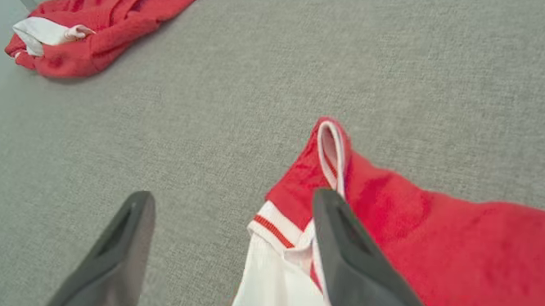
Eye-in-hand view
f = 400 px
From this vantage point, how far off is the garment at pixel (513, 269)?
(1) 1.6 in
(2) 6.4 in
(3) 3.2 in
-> (2) 6.4 in
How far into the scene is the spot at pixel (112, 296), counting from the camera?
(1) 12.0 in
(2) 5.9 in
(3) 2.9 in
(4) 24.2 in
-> (3) 2.9 in
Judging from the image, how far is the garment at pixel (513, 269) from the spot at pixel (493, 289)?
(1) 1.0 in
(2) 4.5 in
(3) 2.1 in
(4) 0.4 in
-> (4) 0.4 in
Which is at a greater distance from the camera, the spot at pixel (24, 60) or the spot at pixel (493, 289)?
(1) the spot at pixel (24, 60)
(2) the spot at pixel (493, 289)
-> (1) the spot at pixel (24, 60)
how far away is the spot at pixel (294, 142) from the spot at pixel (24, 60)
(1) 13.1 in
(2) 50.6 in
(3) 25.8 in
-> (1) 13.1 in
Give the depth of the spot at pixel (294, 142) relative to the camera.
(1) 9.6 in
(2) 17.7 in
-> (1) 9.6 in
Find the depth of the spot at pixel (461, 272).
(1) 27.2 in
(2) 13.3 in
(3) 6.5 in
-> (3) 6.5 in
